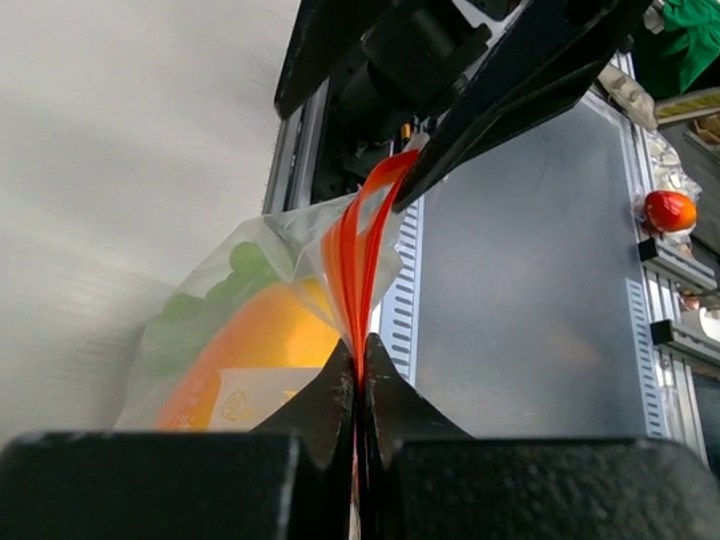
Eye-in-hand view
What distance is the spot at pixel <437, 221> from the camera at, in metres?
0.518 m
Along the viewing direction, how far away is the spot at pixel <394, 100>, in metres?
0.435 m
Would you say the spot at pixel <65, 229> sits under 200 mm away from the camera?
No
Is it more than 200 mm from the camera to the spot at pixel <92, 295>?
Yes
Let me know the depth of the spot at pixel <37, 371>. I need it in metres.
0.295 m
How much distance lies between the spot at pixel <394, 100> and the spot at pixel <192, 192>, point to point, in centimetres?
18.1 cm
